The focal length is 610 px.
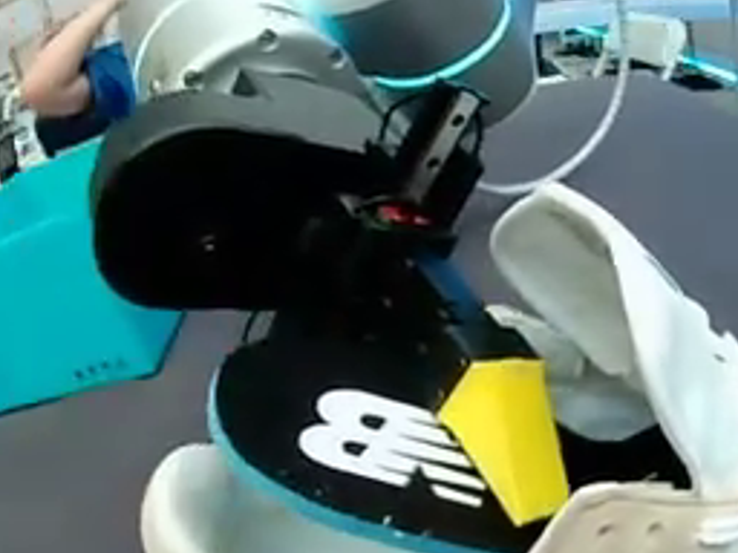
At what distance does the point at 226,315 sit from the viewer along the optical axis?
19.23 inches

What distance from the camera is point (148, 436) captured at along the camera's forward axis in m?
0.370

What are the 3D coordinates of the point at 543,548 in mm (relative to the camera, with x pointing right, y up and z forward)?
(36, -56, 113)

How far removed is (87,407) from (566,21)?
2.020m

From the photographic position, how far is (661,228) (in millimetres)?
442

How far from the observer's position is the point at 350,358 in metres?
0.159

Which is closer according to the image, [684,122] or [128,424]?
[128,424]

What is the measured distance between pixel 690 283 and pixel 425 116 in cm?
28.1

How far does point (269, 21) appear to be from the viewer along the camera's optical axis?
24.5 centimetres

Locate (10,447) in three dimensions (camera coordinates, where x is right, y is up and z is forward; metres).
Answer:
(-0.283, -0.120, 0.402)

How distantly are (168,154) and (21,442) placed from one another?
0.359 m

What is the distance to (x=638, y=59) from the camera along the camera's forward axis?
1658mm

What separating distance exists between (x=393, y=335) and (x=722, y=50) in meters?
4.598

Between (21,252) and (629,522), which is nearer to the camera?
(629,522)

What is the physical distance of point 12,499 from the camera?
0.346 meters

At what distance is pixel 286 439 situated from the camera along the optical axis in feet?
0.415

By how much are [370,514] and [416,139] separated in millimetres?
106

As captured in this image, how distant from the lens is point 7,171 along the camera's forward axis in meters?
4.921

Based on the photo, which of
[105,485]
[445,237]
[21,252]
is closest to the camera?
[445,237]

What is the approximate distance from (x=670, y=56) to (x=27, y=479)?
176.1cm

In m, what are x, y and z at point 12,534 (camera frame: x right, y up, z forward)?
(-0.231, -0.151, 0.314)

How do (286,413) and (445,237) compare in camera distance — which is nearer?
(286,413)

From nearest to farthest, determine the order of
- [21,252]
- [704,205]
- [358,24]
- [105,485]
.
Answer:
[358,24]
[105,485]
[21,252]
[704,205]
